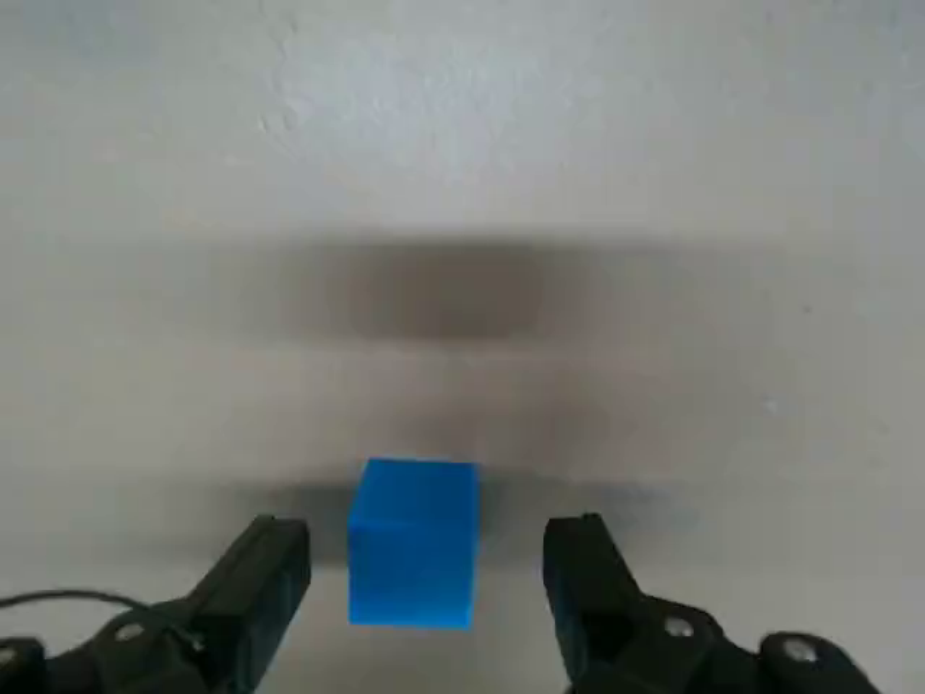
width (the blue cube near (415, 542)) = 3cm
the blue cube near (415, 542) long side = 5cm
